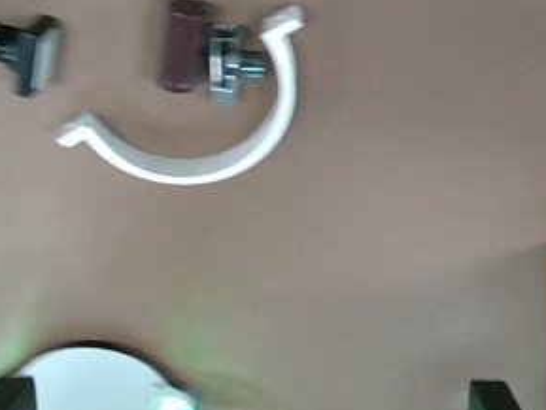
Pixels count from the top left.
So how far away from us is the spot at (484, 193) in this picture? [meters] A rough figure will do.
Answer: 0.60 m
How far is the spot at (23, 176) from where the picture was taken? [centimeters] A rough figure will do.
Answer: 58 cm
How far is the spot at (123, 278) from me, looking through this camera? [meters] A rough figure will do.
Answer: 0.65 m
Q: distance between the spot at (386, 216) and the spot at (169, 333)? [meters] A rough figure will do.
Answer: 0.24 m
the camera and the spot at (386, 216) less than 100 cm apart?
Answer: Yes
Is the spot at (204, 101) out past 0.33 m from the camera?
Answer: Yes
